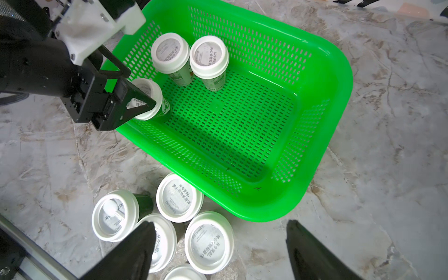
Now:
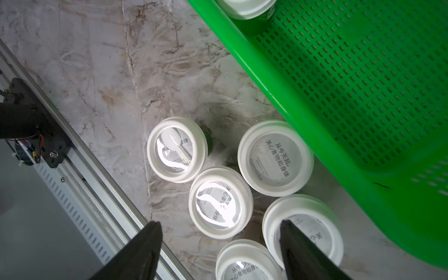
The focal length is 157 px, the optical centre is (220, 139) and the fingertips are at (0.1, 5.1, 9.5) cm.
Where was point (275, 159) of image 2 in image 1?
[180, 195]
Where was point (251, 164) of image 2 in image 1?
[167, 204]
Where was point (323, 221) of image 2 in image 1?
[215, 225]
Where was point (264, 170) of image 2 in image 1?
[176, 205]
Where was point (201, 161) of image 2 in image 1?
[133, 215]
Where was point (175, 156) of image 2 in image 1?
[115, 220]
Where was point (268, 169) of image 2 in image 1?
[178, 203]
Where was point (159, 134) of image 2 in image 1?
[101, 208]
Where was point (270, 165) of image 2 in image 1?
[179, 200]
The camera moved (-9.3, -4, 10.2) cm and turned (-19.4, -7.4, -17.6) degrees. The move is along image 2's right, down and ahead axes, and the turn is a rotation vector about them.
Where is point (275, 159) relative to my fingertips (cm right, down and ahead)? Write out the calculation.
Same point in image 1: (180, 195)
Lens distortion: small
Without the rotation = (180, 195) rotated by (19.4, 7.4, 17.6) degrees = (196, 129)
Disparity in x = 196 - 275 = -79 px
Pixels from centre = 196 - 220 = -24 px
Depth = (focal length * move right - pixels from centre * move ahead) / disparity = (157 * (-9.3) - (-24) * 10.2) / (-79) = (-1460.1 - (-244.8)) / (-79) = -1215.3 / (-79) = 15.4 cm
Right of the camera = (x - centre x) * depth / focal length = (275 - 220) * 15.4 / 157 = 5.4 cm
Down from the camera = (y - centre y) * depth / focal length = (159 - 139) * 15.4 / 157 = 2.0 cm
From the fingertips = (right, down, depth) - fingertips = (5.4, 2.0, 15.4) - (0.1, 5.1, 9.5) = (5.3, -3.1, 5.9) cm
Between the fingers? no
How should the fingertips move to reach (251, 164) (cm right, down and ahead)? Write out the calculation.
Same point in image 1: (167, 204)
Lens distortion: small
Without the rotation = (167, 204) rotated by (19.4, 7.4, 17.6) degrees = (183, 133)
Disparity in x = 183 - 251 = -68 px
Pixels from centre = 183 - 220 = -37 px
Depth = (focal length * move right - pixels from centre * move ahead) / disparity = (157 * (-9.3) - (-37) * 10.2) / (-68) = (-1460.1 - (-377.4)) / (-68) = -1082.7 / (-68) = 15.9 cm
Right of the camera = (x - centre x) * depth / focal length = (251 - 220) * 15.9 / 157 = 3.1 cm
Down from the camera = (y - centre y) * depth / focal length = (164 - 139) * 15.9 / 157 = 2.5 cm
From the fingertips = (right, down, depth) - fingertips = (3.1, 2.5, 15.9) - (0.1, 5.1, 9.5) = (3.0, -2.6, 6.4) cm
Between the fingers? no
